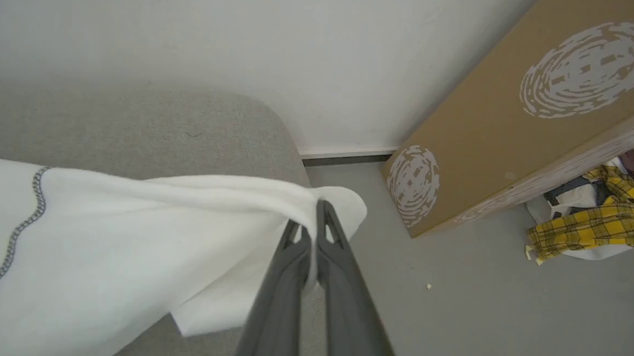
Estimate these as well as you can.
Ranking the point at (339, 26) and the point at (22, 5) by distance from the camera, which comes out farther? The point at (339, 26).
What's the camera's distance to the brown cardboard box located at (511, 115)? 19.5 in.
camera to the point at (61, 76) distance pls 14.8 in.
Depth reading at the point at (25, 73)? 13.9 in.
The point at (573, 187) is how far from the camera? 30.6 in.
For this image, is the point at (447, 269) less than 50 in away from the camera? Answer yes or no. Yes.
